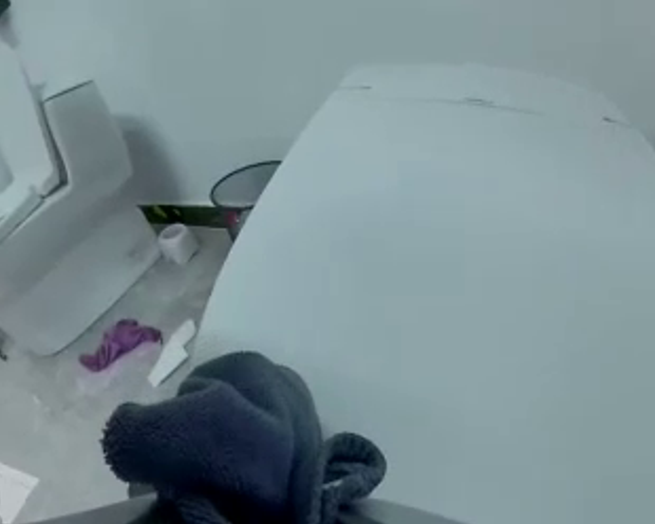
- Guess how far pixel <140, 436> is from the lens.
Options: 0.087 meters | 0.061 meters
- 0.061 meters
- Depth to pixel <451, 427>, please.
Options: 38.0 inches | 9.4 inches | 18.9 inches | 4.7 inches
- 4.7 inches
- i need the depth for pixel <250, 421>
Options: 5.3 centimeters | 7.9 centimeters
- 7.9 centimeters
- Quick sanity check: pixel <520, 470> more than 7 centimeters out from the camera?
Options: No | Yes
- Yes
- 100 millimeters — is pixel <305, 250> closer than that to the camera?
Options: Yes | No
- No
